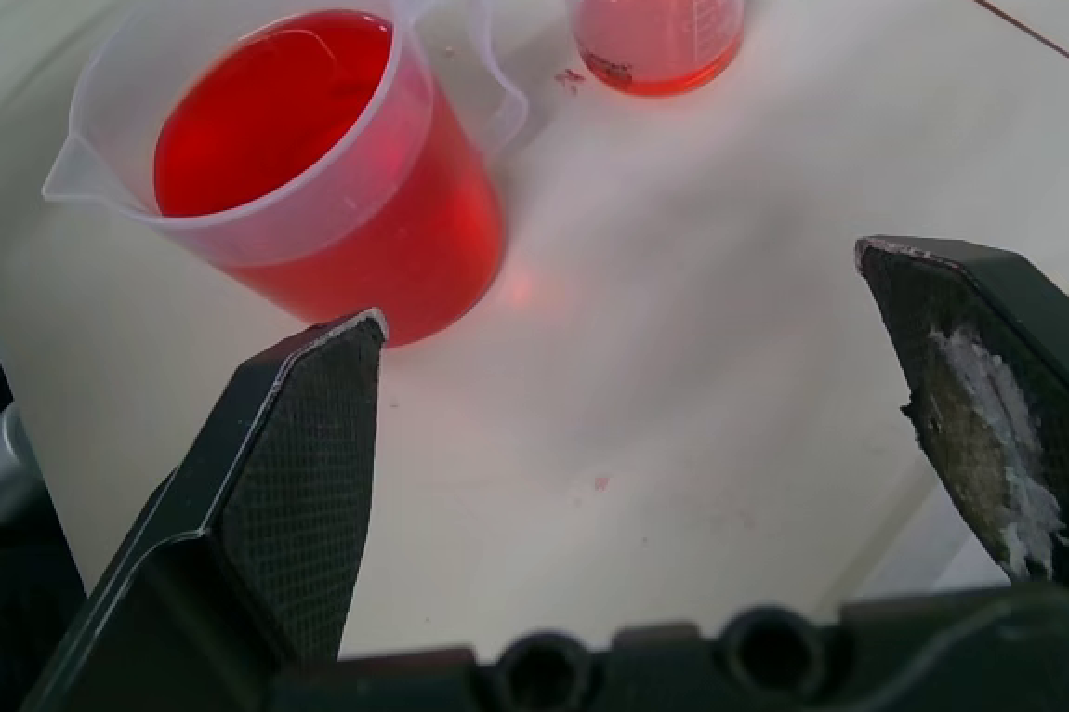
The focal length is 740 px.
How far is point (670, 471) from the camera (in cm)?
21.6
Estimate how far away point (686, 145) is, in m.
0.262
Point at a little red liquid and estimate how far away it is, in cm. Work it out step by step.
Location: (653, 41)
Endpoints: (575, 25), (740, 25)
Size in pixels = 740 - 575 = 165 px
Actual size ≈ 5.9 cm
Depth = focal length × actual size / size in pixels = 740 × 5.9 / 165 = 26.5 cm
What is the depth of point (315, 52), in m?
0.218
